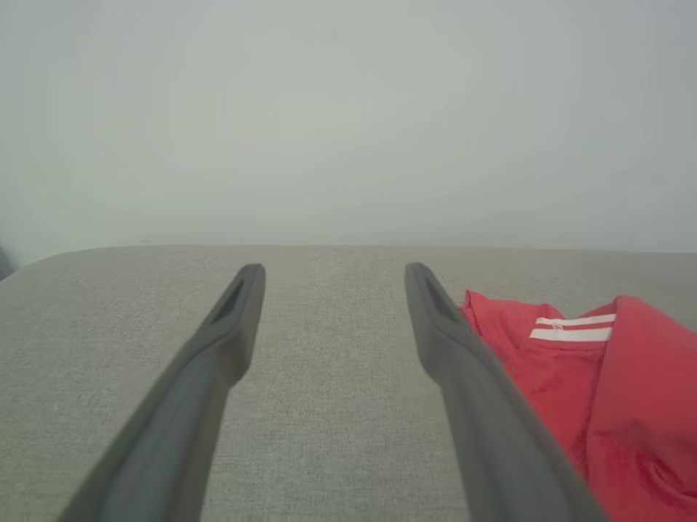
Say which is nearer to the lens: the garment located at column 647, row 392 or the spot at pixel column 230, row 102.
The garment located at column 647, row 392.
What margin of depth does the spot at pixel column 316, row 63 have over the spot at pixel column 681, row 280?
Approximately 11.3 cm.
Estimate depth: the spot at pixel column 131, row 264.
Approximately 41.7 cm.
